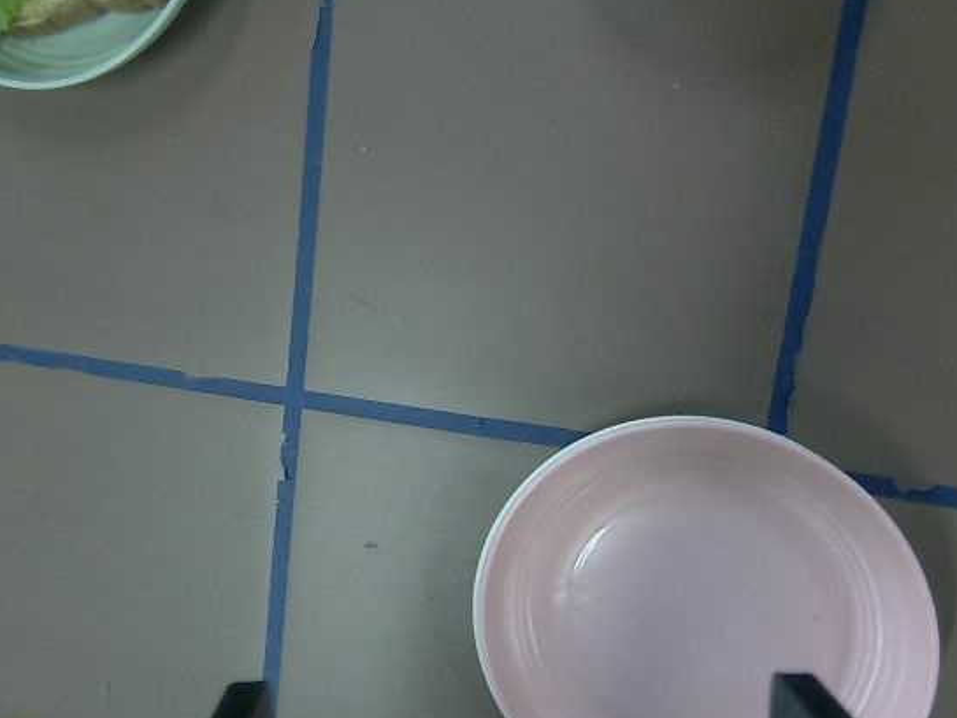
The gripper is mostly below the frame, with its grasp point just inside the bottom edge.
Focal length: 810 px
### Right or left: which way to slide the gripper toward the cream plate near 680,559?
From what I can see, right.

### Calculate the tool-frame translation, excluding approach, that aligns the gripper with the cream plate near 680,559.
Move 9.7 centimetres to the right and 4.5 centimetres down.

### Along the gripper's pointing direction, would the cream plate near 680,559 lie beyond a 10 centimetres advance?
yes

